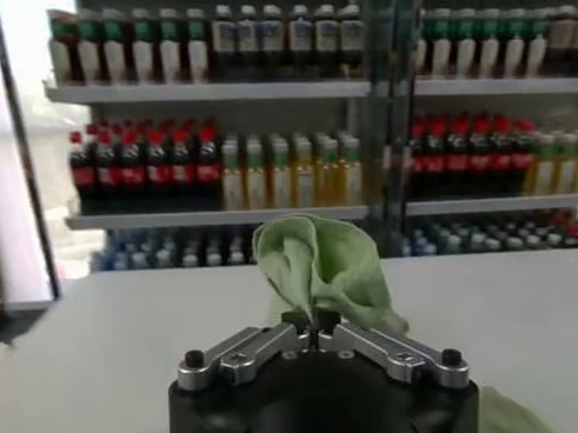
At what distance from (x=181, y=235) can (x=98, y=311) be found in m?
0.840

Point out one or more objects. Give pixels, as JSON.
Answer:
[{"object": "cloth", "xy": [321, 270]}]

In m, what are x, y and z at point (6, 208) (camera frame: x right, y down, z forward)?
(-1.273, -0.034, 1.725)

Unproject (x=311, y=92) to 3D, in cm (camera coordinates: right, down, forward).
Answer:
(6.1, -34.1, 107.6)

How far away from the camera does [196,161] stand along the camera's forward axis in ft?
3.703

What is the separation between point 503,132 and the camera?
120.1 centimetres

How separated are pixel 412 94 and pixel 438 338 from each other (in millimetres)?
743

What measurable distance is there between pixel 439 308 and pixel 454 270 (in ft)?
0.425

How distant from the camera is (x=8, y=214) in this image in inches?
68.22

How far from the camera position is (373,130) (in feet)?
3.659

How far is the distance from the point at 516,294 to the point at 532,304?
2.6 cm

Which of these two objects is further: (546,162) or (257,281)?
(546,162)

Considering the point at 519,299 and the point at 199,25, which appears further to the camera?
the point at 199,25

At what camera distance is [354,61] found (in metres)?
1.131

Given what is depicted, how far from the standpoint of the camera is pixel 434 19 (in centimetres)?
112.4

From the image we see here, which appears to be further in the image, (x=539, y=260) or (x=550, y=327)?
(x=539, y=260)

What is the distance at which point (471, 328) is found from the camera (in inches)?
18.81

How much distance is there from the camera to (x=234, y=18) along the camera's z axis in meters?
1.073
